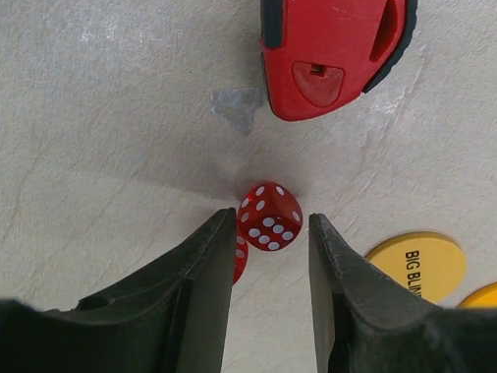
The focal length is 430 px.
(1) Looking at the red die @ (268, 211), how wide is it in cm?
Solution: 2.3
